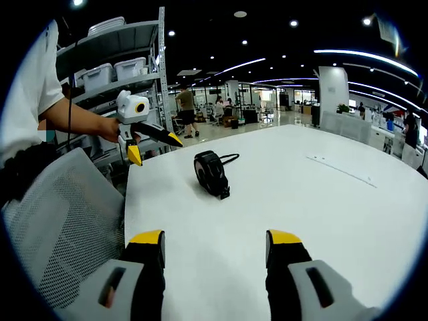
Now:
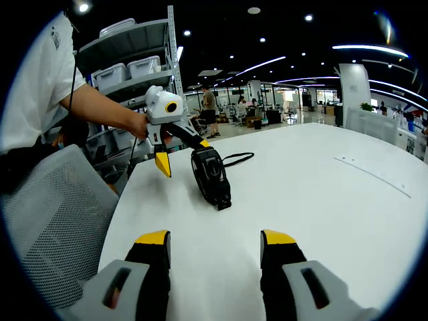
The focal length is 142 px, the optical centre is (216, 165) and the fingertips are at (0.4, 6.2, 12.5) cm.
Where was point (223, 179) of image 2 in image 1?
[221, 176]
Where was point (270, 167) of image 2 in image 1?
[255, 166]
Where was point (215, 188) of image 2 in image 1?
[217, 183]
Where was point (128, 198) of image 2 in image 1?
[133, 197]
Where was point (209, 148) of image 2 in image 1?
[210, 152]
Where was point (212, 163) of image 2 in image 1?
[215, 164]
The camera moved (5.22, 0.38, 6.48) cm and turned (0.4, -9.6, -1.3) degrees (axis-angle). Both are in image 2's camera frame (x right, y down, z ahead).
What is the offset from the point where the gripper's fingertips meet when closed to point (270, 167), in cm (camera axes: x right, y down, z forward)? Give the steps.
Match in image 1: (255, 166)
Lens distortion: too large to triangulate
Depth ≈ 32.4 cm
Right of the camera ≈ 13.1 cm
Down from the camera ≈ 0.4 cm
Offset = (right, down, depth) − fingertips = (13.1, 0.4, 32.4) − (0.4, 6.2, 12.5) = (12.7, -5.8, 19.9) cm
Between the fingers? no
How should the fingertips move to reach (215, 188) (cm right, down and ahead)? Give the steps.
Match in image 1: (217, 183)
Lens distortion: small
Without the rotation = (217, 183) rotated by (-0.4, 9.6, 1.3) degrees = (241, 185)
Parallax in x = 241 − 215 = 26 px
Pixels from centre = 241 − 216 = 25 px
Depth = (focal length × move right − pixels from centre × move ahead) / parallax = (142 × 5.22 − 25 × 6.48) / 26 = (741.24 − 162) / 26 = 579.24 / 26 = 22.3 cm
Right of the camera = (x − centre x) × depth / focal length = (215 − 216) × 22.3 / 142 = -0.2 cm
Down from the camera = (y − centre y) × depth / focal length = (188 − 165) × 22.3 / 142 = 3.6 cm
Offset = (right, down, depth) − fingertips = (-0.2, 3.6, 22.3) − (0.4, 6.2, 12.5) = (-0.6, -2.6, 9.8) cm
Between the fingers? no
